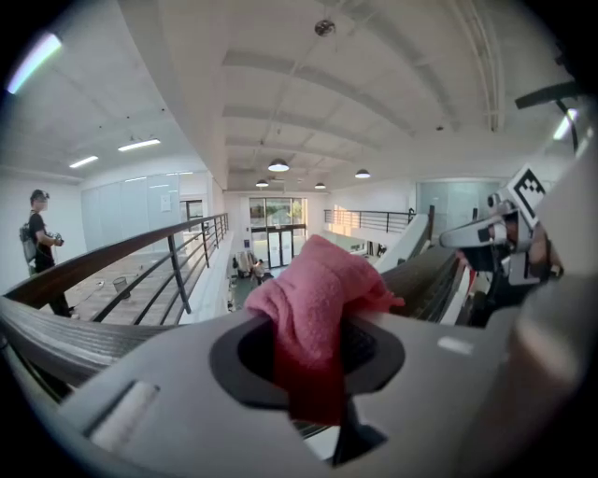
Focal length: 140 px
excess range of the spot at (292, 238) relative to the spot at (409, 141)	16.7 ft
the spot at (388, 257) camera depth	8.9 ft
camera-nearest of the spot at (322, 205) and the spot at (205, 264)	the spot at (205, 264)
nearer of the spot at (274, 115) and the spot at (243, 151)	the spot at (274, 115)
